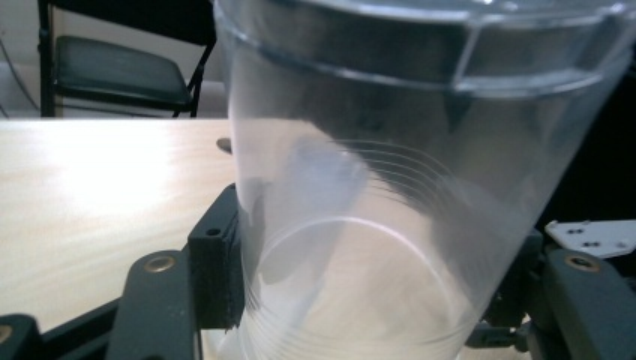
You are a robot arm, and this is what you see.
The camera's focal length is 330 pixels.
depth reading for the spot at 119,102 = 39.3 inches
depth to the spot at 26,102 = 46.8 inches
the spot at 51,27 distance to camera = 34.4 inches
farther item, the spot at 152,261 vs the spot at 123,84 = the spot at 123,84
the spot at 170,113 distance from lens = 52.5 inches
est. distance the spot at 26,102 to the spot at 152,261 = 61.4 inches
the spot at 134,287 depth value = 2.4 inches
